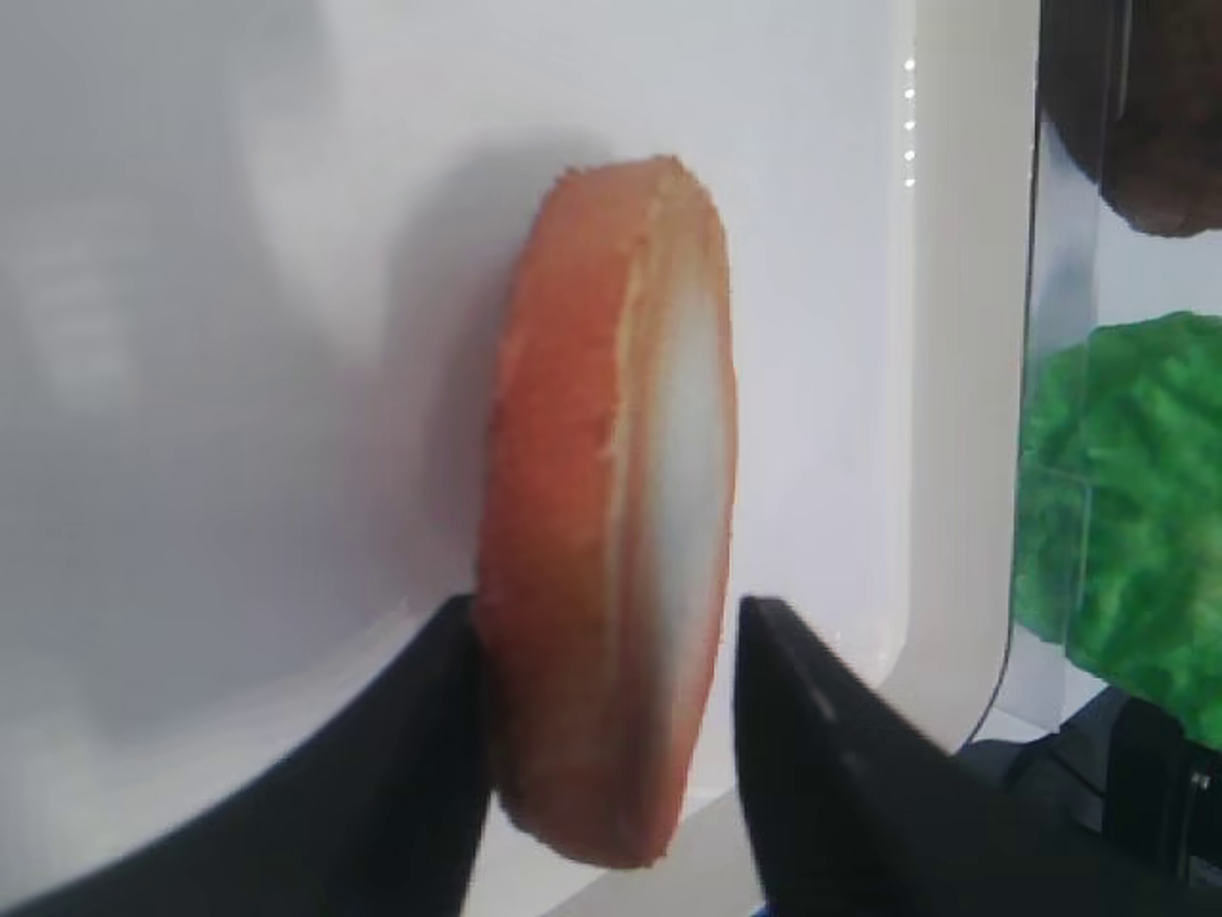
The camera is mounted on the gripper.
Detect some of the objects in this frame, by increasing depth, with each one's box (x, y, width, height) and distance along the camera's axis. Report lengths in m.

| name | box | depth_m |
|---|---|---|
| brown object | [475, 159, 262, 708] | 0.095 |
| white tray | [0, 0, 1037, 906] | 0.132 |
| brown object | [1041, 0, 181, 237] | 0.203 |
| green object | [1014, 313, 208, 436] | 0.257 |

